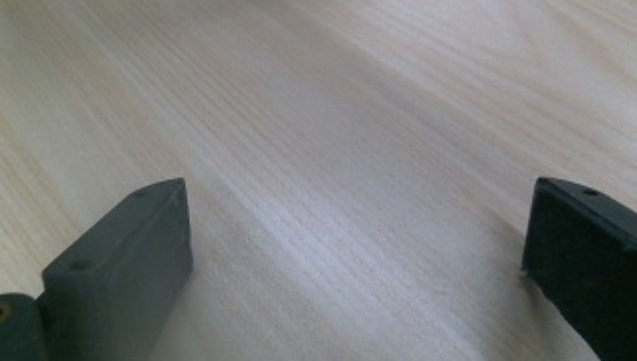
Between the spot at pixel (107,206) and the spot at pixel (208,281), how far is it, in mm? 34
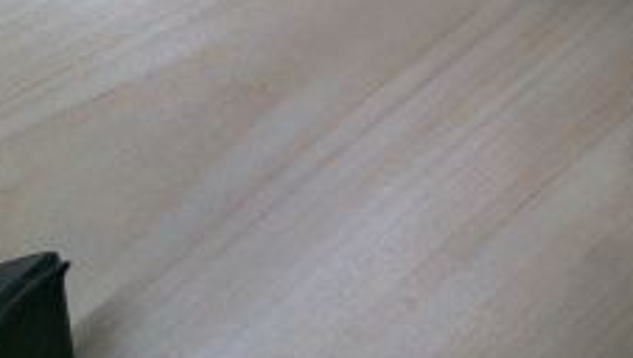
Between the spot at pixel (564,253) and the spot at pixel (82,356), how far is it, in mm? 87
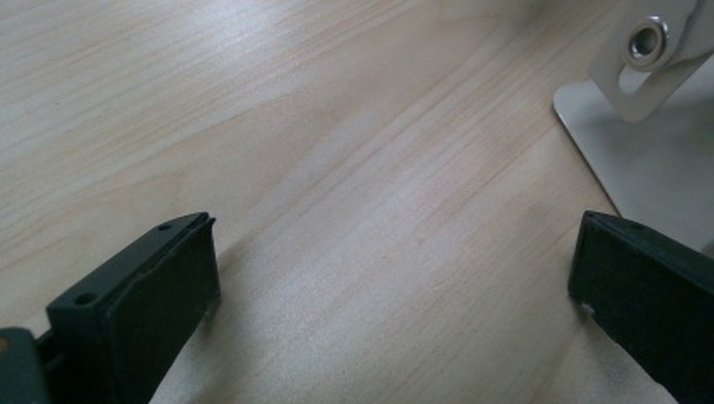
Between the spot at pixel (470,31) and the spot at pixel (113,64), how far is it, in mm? 139
